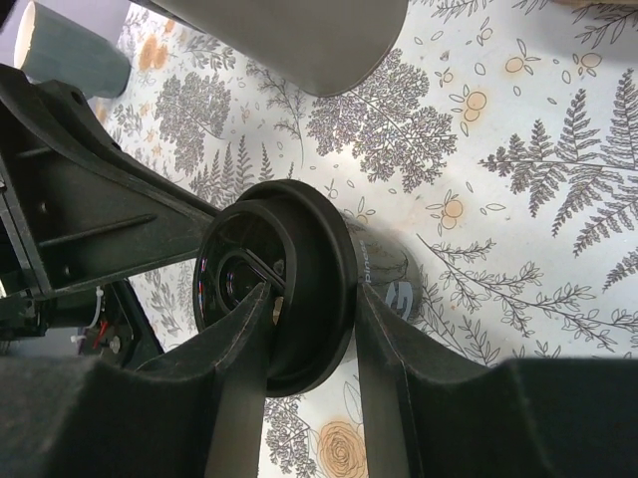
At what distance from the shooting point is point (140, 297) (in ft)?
1.438

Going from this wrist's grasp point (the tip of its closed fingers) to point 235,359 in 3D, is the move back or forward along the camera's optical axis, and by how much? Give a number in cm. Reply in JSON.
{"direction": "back", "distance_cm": 7.0}

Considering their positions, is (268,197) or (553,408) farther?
(268,197)

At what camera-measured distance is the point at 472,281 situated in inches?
8.04

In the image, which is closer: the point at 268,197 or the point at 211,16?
the point at 268,197

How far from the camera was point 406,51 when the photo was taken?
0.245 meters

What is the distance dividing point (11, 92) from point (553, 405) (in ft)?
0.660

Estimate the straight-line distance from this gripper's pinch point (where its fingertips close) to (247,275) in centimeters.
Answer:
3.0

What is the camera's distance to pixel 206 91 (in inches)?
15.47

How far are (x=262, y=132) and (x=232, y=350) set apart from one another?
0.271 m

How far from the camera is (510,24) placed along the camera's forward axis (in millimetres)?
204

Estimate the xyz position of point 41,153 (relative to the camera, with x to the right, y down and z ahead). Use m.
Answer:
(-0.119, -0.038, 0.165)

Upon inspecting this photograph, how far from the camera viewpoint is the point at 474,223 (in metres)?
0.207

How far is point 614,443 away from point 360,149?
243mm

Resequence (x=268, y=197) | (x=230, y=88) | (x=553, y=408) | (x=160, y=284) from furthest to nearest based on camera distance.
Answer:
(x=160, y=284), (x=230, y=88), (x=268, y=197), (x=553, y=408)

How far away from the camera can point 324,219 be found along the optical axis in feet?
0.468

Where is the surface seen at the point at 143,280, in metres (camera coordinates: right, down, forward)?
(-0.198, 0.042, 0.438)

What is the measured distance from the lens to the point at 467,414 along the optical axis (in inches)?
1.86

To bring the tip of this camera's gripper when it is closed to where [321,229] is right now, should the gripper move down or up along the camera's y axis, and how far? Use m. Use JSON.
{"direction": "up", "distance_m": 0.024}

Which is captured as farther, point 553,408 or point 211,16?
point 211,16

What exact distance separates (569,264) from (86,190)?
21.8 cm

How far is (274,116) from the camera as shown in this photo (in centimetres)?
32.0

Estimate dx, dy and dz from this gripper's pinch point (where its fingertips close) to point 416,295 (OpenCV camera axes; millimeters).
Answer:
(57, 11, 75)

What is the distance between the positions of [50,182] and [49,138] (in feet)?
0.069

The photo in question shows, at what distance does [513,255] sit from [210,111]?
310mm

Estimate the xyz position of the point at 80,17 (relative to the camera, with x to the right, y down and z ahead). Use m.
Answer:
(-0.349, -0.330, 0.564)

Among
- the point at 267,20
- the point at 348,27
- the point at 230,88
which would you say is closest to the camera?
the point at 267,20
